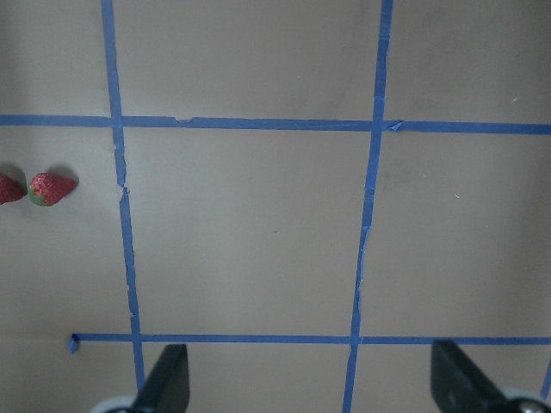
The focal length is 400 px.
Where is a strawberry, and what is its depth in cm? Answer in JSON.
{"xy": [48, 188], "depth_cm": 36.3}
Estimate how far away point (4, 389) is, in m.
0.464
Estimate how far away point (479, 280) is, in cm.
42.9
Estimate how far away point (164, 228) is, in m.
0.405
